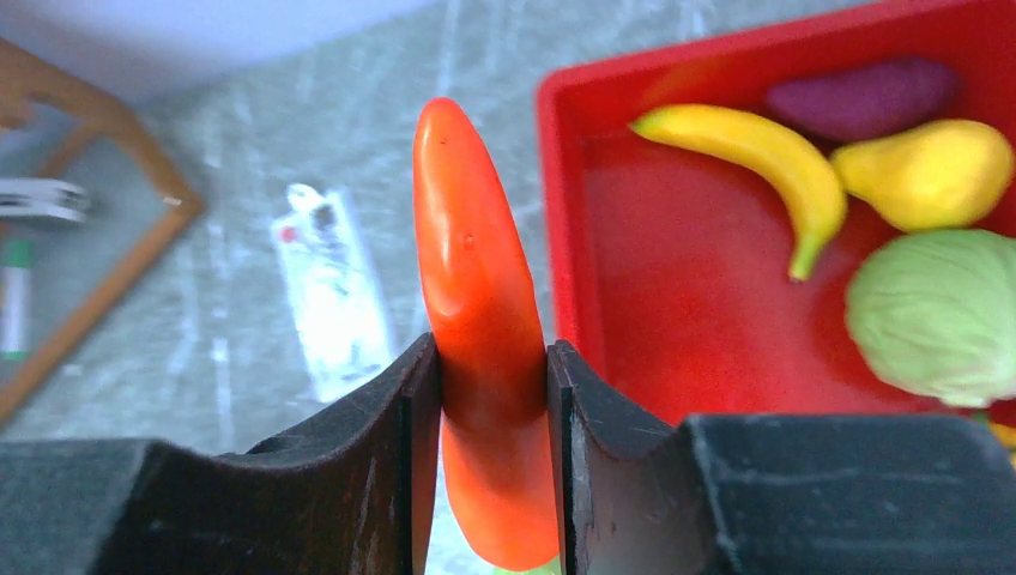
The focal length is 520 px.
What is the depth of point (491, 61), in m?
0.456
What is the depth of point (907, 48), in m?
0.322
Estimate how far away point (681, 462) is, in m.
0.039
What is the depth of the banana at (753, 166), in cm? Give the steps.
Actual size ~ 13.4 cm
Endpoints: (687, 104), (831, 238)
Apparent size = sqrt((831 - 687)**2 + (238 - 104)**2) = 197 px
Distance = focal length * actual size / apparent size = 520 * 13.4 / 197 = 35.4 cm
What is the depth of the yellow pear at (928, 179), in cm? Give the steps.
Actual size ~ 6.1 cm
Endpoints: (915, 129), (942, 228)
Apparent size = sqrt((942 - 915)**2 + (228 - 129)**2) = 103 px
Distance = focal length * actual size / apparent size = 520 * 6.1 / 103 = 30.8 cm
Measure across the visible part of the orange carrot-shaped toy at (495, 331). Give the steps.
Actual size ~ 2.7 cm
Endpoints: (433, 339), (540, 327)
Apparent size = sqrt((540 - 433)**2 + (339 - 327)**2) = 108 px
